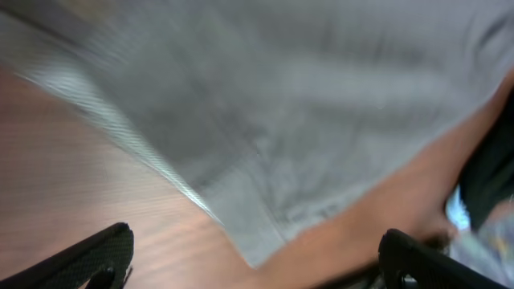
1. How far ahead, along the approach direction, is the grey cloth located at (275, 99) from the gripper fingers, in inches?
approximately 3.9 in
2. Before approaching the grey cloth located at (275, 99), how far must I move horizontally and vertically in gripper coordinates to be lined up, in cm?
1.2 cm right and 2.3 cm up
